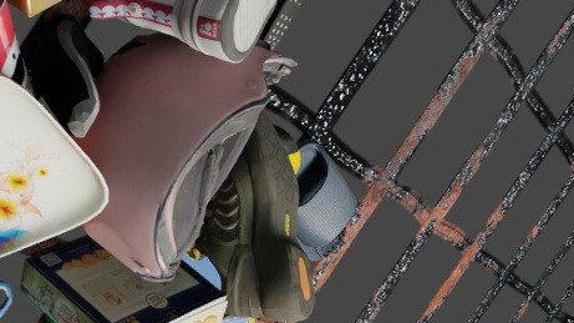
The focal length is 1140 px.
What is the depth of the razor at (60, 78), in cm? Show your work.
Edges: (71, 19), (71, 135)
True size across the line of sight ≈ 9.0 cm
Size in pixels = 135 - 19 = 116 px
Distance from the camera = focal length × true size / size in pixels = 1140 × 9.0 / 116 = 88.4 cm
